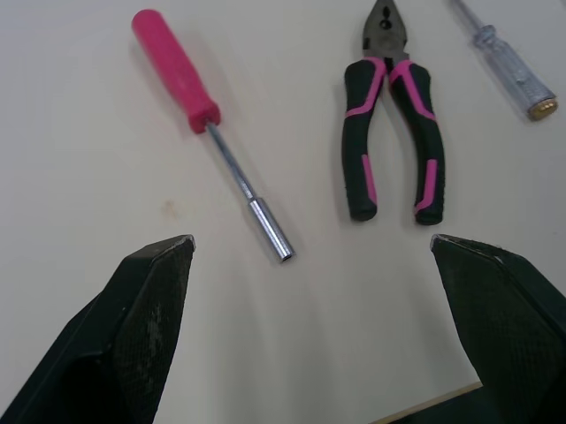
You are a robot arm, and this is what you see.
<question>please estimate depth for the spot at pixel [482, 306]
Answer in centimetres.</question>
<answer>It's 7.8 cm away.</answer>
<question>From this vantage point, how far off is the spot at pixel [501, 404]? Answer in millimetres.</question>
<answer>It's 71 mm away.</answer>
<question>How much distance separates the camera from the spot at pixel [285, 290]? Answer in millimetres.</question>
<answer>Its depth is about 162 mm.</answer>
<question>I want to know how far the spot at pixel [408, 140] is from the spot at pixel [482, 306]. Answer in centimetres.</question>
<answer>13.0 cm or so.</answer>
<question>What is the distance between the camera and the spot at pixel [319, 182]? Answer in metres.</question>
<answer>Roughly 0.182 m.</answer>
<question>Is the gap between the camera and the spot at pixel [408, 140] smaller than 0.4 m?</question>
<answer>yes</answer>
